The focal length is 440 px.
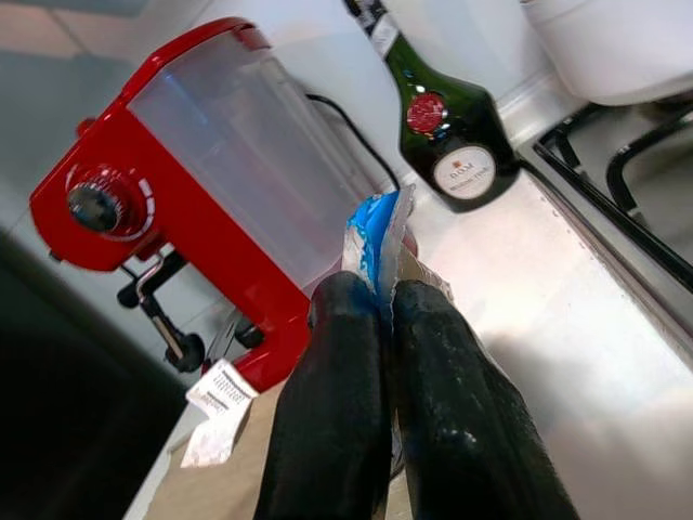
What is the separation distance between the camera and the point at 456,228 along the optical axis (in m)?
0.440

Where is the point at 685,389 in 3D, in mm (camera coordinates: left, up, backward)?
(-139, -55, -178)

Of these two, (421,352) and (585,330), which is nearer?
(421,352)

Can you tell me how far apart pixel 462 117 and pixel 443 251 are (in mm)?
125

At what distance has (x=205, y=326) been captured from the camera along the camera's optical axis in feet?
2.262

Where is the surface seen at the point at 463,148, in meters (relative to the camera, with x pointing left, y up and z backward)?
(-0.109, 0.099, -0.403)

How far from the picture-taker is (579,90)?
308 millimetres

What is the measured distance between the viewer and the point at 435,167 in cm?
42.0

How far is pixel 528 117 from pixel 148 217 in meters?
0.403

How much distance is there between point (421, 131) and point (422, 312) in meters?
0.360

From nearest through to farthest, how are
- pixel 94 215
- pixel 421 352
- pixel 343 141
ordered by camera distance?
pixel 421 352 → pixel 94 215 → pixel 343 141

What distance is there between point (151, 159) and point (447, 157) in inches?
10.17

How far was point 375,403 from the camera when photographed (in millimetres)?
61

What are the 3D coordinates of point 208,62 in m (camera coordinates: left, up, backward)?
(0.106, 0.148, -0.331)

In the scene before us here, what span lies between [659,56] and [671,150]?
0.223 ft

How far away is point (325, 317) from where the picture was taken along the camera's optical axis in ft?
0.255

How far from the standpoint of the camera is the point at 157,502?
1.323ft

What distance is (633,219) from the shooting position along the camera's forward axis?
25.8 centimetres

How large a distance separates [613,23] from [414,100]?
181 mm

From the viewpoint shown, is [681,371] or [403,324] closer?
[403,324]

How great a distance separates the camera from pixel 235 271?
1.245 feet

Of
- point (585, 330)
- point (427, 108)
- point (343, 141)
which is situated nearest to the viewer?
point (585, 330)

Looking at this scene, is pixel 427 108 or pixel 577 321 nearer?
pixel 577 321
